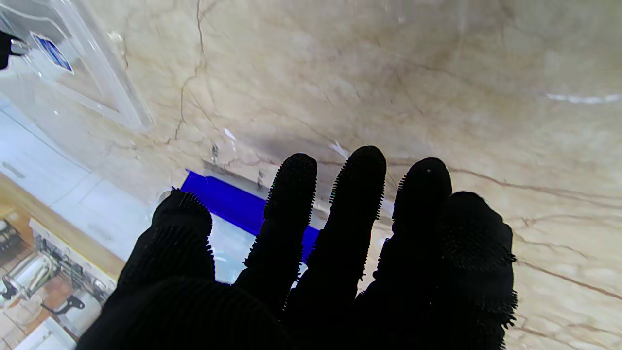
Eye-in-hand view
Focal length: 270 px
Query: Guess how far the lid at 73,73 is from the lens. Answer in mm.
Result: 309 mm
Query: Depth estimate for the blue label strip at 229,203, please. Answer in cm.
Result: 23.5 cm
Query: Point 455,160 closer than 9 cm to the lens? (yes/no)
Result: no
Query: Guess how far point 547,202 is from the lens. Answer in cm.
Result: 11.9 cm
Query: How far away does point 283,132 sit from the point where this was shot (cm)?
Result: 18.2 cm
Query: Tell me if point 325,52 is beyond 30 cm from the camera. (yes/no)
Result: no
